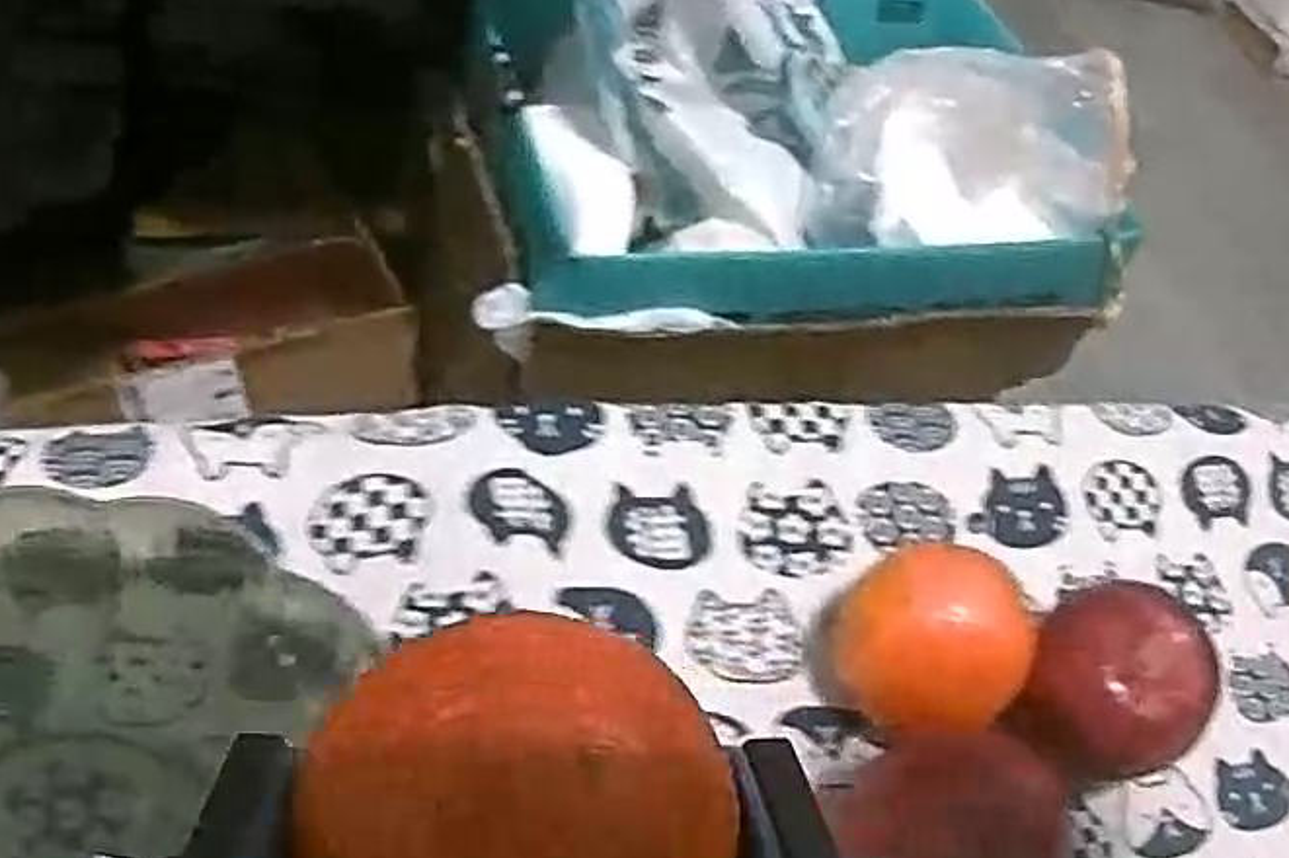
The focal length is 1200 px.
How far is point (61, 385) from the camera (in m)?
0.783
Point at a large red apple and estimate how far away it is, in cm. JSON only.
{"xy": [1122, 675], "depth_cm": 34.2}
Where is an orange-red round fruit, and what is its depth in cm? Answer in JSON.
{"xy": [515, 798], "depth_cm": 9.8}
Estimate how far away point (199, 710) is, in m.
0.359
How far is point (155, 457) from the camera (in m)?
0.406
